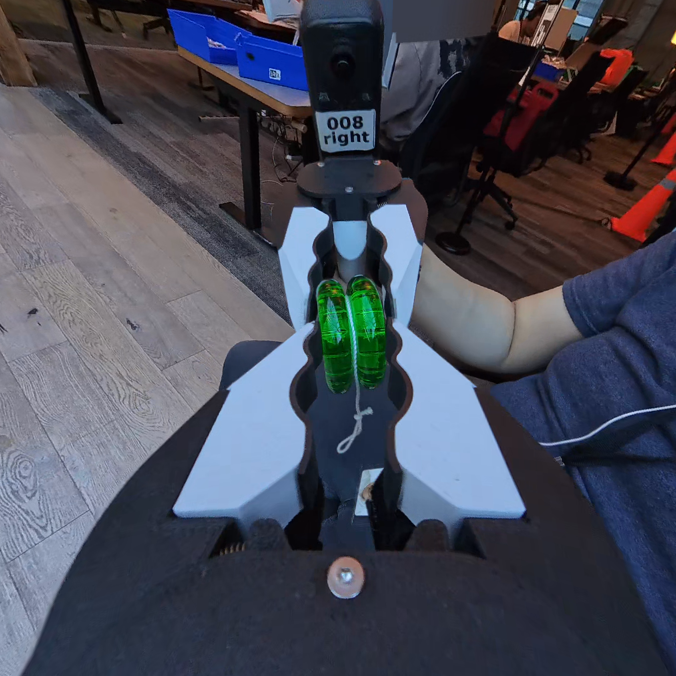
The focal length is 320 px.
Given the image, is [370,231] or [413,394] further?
[370,231]

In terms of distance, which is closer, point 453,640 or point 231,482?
point 453,640

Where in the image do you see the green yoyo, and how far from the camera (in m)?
(351, 335), 0.139 m

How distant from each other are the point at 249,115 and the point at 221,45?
0.981ft

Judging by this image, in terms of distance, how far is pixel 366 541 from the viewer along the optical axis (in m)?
0.329

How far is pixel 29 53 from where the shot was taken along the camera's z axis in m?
3.218

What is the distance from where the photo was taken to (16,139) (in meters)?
2.079

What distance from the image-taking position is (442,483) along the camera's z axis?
6.6 centimetres

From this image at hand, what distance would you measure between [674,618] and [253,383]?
299 mm

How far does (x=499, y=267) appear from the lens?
207.0 centimetres

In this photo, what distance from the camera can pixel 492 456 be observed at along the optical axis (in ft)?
0.231

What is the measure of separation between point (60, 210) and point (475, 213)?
8.608ft

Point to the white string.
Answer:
(359, 413)

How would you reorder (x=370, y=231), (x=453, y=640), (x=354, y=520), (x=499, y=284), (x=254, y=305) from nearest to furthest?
(x=453, y=640), (x=370, y=231), (x=354, y=520), (x=254, y=305), (x=499, y=284)

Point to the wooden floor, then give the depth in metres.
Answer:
(76, 301), 1.302 metres

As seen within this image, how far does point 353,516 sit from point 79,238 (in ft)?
5.926

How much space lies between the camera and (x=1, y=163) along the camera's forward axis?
73.57 inches

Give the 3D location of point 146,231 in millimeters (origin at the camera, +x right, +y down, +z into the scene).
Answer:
(-935, -523, 1676)

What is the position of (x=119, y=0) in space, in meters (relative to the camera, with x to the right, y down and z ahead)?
(-1.324, -2.060, 2.161)

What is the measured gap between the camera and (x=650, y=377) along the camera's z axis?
0.251m

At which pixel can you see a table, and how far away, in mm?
[254,89], 1241 mm
